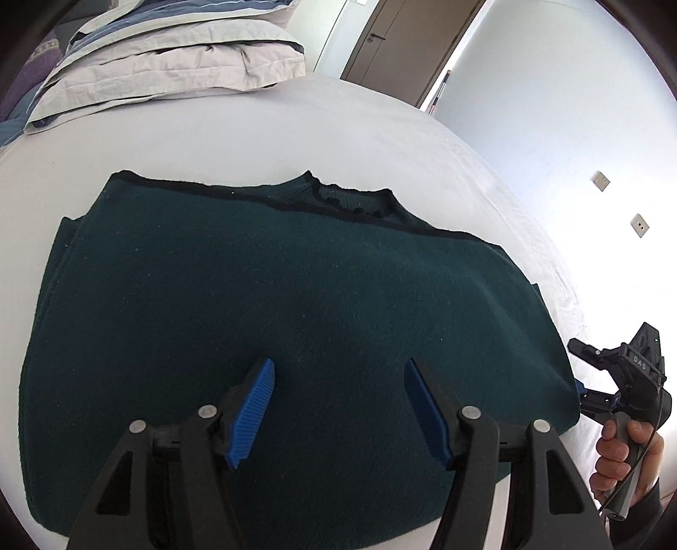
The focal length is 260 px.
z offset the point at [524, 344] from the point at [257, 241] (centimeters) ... 3.7
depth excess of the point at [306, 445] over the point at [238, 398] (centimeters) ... 3.0
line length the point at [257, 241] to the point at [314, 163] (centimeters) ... 17.3
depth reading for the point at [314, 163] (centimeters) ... 30.0
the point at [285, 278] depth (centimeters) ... 17.3
